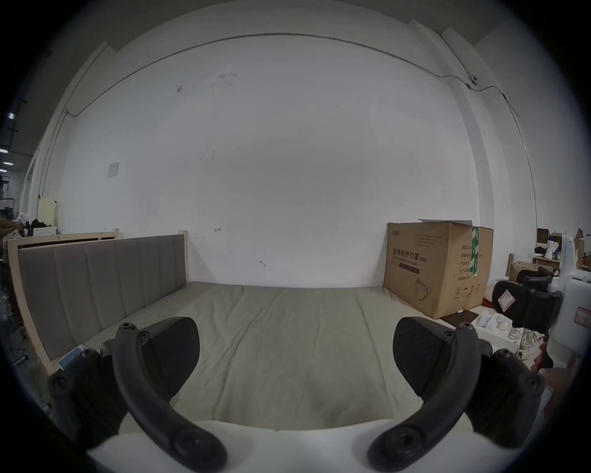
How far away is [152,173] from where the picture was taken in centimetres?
111.0

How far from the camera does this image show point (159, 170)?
111.4 cm

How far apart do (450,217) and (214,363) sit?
198.0 cm

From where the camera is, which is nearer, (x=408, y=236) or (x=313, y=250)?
(x=408, y=236)

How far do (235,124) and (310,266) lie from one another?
1228mm

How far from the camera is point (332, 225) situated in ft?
3.931

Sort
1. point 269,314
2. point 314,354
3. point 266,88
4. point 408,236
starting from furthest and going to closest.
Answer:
point 266,88 > point 408,236 > point 269,314 > point 314,354

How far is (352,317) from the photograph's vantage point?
0.752m

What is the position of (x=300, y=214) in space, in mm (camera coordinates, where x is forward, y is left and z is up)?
(1184, -34, 158)

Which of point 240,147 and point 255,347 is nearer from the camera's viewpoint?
point 255,347

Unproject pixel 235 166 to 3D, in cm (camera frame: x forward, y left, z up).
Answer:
(114.6, 43.5, 51.2)

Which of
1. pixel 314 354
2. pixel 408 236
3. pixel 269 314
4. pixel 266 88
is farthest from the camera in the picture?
pixel 266 88

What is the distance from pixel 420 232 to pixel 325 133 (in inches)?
37.65

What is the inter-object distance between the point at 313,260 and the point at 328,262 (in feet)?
0.362

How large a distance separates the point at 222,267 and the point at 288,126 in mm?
1153

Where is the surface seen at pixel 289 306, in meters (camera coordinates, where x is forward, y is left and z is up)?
(0.878, 0.034, -0.363)

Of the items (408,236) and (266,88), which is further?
(266,88)

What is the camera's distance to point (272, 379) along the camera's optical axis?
37.4 cm

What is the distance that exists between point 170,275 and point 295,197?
0.973 meters

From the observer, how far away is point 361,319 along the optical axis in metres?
0.722

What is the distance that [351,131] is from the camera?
116.1 centimetres

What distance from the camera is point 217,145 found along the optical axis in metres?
1.130

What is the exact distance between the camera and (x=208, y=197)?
3.770 ft
